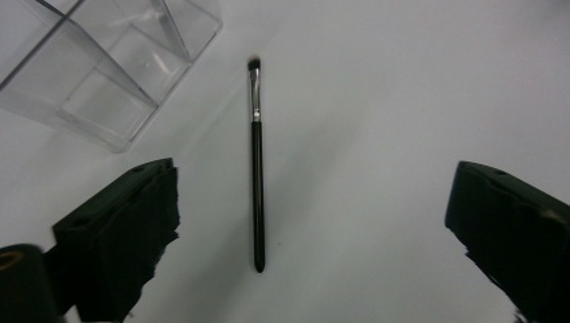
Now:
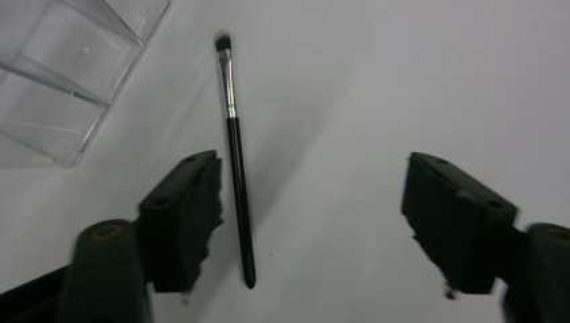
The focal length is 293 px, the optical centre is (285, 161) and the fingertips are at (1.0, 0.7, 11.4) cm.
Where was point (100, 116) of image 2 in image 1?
[150, 114]
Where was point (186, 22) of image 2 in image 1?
[226, 48]
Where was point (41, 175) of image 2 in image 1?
[95, 157]
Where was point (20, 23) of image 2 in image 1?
[104, 42]
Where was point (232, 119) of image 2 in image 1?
[256, 123]
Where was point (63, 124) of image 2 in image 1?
[120, 118]
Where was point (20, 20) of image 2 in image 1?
[105, 40]
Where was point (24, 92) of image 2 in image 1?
[97, 91]
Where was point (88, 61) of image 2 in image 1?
[147, 72]
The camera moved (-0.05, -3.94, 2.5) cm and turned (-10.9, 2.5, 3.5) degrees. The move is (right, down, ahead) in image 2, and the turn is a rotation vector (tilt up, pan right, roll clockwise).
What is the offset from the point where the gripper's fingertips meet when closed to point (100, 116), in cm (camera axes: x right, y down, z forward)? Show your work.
Match in image 1: (150, 114)
Lens distortion: small
Corrected for the turn = (150, 114) rotated by (10.9, -2.5, -3.5) degrees = (122, 62)
Shift in y = 62 − 116 = -54 px
Pixels from centre = 62 − 161 = -99 px
Depth = (focal length × move down − pixels from centre × move ahead) / shift = (293 × (-3.94) − (-99) × 2.5) / (-54) = (-1154.42 − (-247.5)) / (-54) = -906.92 / (-54) = 16.8 cm
Right of the camera = (x − centre x) × depth / focal length = (100 − 285) × 16.8 / 293 = -10.6 cm
Down from the camera = (y − centre y) × depth / focal length = (116 − 161) × 16.8 / 293 = -2.6 cm
From the fingertips = (right, down, depth) − fingertips = (-10.6, -2.6, 16.8) − (1.0, 0.7, 11.4) = (-11.6, -3.3, 5.4) cm
Would the fingertips close on that exact spot? no
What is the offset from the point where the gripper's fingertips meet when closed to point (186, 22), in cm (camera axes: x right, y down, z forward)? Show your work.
Match in image 1: (226, 48)
Lens distortion: small
Corrected for the turn = (226, 48) rotated by (10.9, -2.5, -3.5) degrees = (197, -19)
Shift in y = -19 − 22 = -41 px
Pixels from centre = -19 − 161 = -180 px
Depth = (focal length × move down − pixels from centre × move ahead) / shift = (293 × (-3.94) − (-180) × 2.5) / (-41) = (-1154.42 − (-450)) / (-41) = -704.42 / (-41) = 17.2 cm
Right of the camera = (x − centre x) × depth / focal length = (186 − 285) × 17.2 / 293 = -5.8 cm
Down from the camera = (y − centre y) × depth / focal length = (22 − 161) × 17.2 / 293 = -8.2 cm
From the fingertips = (right, down, depth) − fingertips = (-5.8, -8.2, 17.2) − (1.0, 0.7, 11.4) = (-6.8, -8.9, 5.8) cm
Would the fingertips close on that exact spot? no
